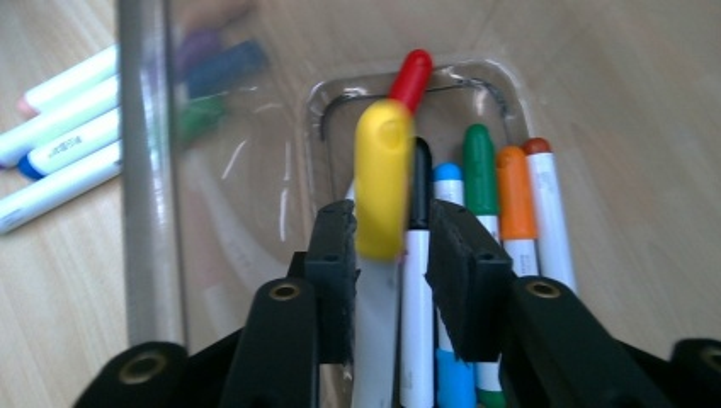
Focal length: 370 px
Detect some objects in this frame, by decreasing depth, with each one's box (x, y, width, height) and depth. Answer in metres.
- green marker: [179, 95, 47, 48]; 0.199 m
- blue marker: [0, 41, 267, 127]; 0.198 m
- clear plastic box: [119, 0, 410, 352]; 0.195 m
- white marker: [17, 46, 100, 71]; 0.190 m
- white marker: [19, 109, 100, 71]; 0.186 m
- white marker: [0, 76, 119, 92]; 0.185 m
- red marker: [388, 49, 46, 65]; 0.184 m
- white marker: [0, 141, 121, 92]; 0.181 m
- green marker: [463, 124, 42, 284]; 0.180 m
- orange marker: [497, 146, 42, 129]; 0.176 m
- white marker: [524, 138, 52, 154]; 0.175 m
- white marker: [400, 138, 34, 270]; 0.169 m
- blue marker: [434, 163, 42, 245]; 0.167 m

